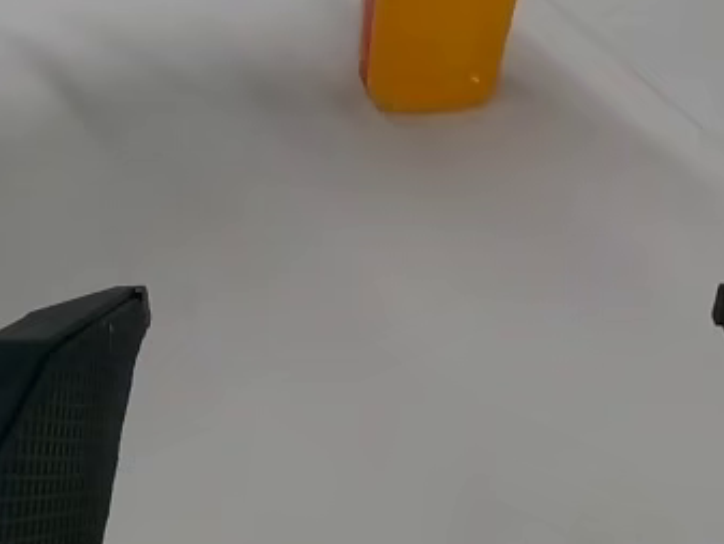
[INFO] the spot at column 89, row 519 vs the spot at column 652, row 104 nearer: the spot at column 89, row 519
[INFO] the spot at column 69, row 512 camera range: 8 centimetres
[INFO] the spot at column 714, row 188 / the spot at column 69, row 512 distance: 29 centimetres
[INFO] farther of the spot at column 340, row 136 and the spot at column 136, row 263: the spot at column 340, row 136
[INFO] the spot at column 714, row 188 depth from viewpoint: 32 centimetres
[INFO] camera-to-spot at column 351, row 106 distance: 34 centimetres
